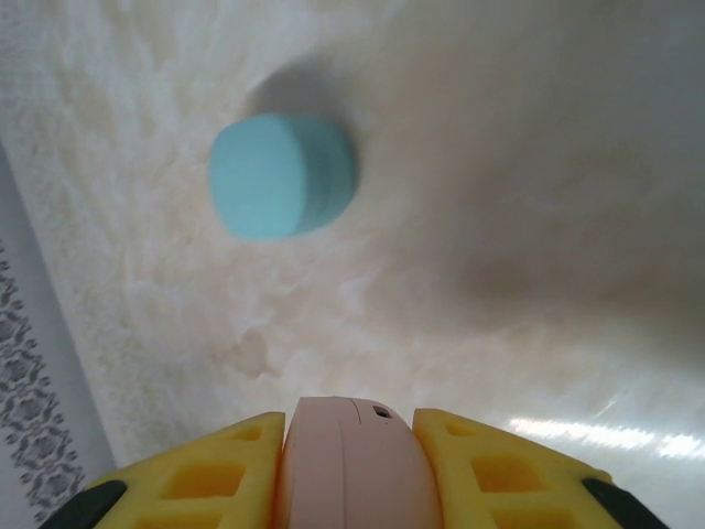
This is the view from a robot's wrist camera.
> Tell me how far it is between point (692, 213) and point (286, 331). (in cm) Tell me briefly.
Straight line: 15.9 cm.
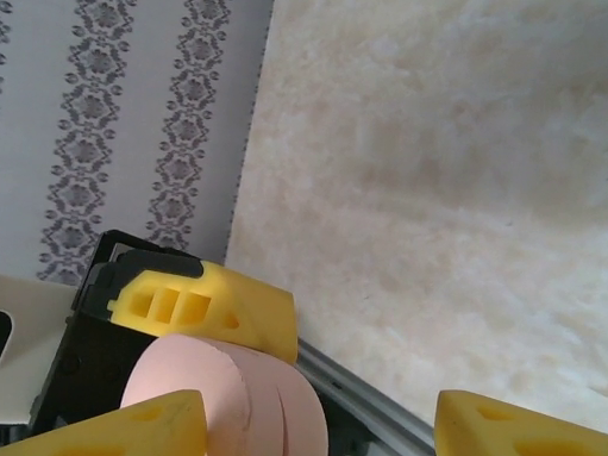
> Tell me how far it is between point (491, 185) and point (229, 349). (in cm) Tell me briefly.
Straight line: 30.7 cm.
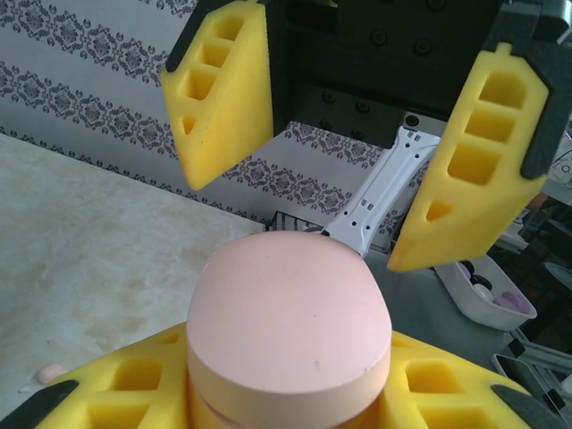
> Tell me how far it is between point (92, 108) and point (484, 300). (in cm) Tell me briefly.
Straight line: 88.1 cm.
